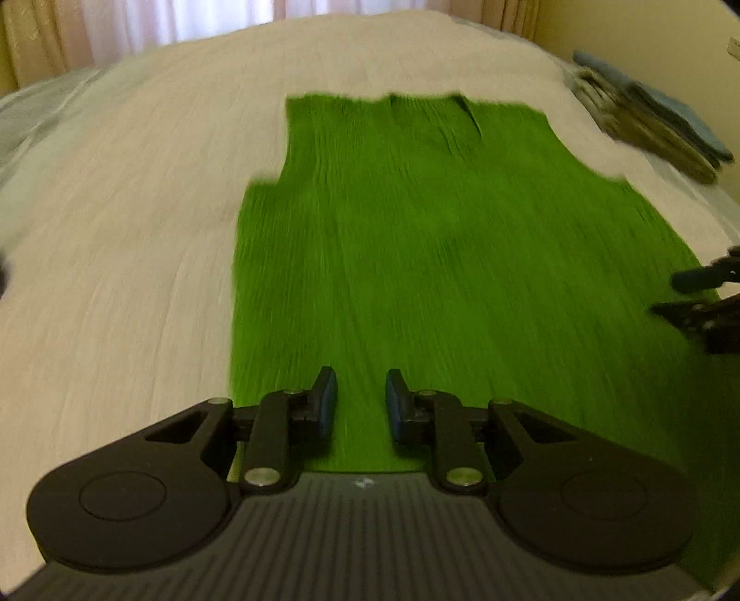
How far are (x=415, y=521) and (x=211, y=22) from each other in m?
1.633

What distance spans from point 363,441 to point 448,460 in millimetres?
60

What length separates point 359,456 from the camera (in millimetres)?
119

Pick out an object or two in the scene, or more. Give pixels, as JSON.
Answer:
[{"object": "bright green garment", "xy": [440, 241]}, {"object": "white bed sheet", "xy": [138, 230]}]

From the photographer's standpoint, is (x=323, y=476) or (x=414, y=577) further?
(x=323, y=476)

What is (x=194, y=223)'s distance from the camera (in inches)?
8.06

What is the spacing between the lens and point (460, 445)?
7.5 centimetres

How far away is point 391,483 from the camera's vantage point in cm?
6.1

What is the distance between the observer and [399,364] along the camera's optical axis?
0.146 meters

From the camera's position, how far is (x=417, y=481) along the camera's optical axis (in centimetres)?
6.2

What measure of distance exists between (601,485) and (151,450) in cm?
9.8

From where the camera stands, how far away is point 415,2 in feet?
3.745

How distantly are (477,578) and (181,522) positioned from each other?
4.9cm

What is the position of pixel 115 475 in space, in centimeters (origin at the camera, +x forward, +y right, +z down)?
(5.0, -5.2, 3.8)

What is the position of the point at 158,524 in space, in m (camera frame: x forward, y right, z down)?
(0.041, -0.036, 0.040)

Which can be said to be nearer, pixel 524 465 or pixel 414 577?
pixel 414 577

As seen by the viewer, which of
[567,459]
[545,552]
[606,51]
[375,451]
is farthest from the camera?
[606,51]

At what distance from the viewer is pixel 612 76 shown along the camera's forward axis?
0.357 meters
